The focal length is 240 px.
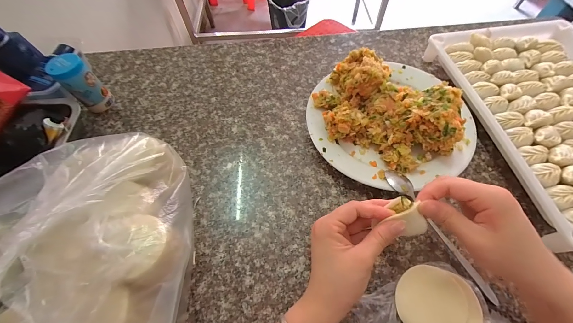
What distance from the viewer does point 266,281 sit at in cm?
29.4

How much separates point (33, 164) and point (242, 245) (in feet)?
0.790

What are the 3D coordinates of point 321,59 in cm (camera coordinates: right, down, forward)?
(7.1, -20.5, 48.6)

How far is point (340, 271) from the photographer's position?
0.219 meters

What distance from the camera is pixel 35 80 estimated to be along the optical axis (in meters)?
0.432

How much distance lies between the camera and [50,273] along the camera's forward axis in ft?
0.605

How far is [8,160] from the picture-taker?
32.6 cm

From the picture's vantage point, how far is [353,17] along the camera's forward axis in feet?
5.781

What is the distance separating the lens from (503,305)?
0.888 feet

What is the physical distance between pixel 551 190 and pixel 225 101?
48.3 centimetres

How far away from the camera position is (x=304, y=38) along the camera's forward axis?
51.9 cm

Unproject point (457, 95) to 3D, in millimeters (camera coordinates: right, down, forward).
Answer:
(227, -87, 319)

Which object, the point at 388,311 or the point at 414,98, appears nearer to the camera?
the point at 388,311

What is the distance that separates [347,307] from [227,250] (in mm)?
166

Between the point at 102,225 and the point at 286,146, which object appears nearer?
the point at 102,225

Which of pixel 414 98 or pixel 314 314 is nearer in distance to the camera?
pixel 314 314

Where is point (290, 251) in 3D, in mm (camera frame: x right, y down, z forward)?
(5, 115, 310)

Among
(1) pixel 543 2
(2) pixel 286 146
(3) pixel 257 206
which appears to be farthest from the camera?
(1) pixel 543 2

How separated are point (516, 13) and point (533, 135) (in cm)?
222.9

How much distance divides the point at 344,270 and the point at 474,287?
6.63 inches

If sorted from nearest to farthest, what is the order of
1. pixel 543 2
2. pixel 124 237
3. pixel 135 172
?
pixel 124 237, pixel 135 172, pixel 543 2

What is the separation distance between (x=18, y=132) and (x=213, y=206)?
290 millimetres

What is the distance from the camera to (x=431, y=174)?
1.090ft
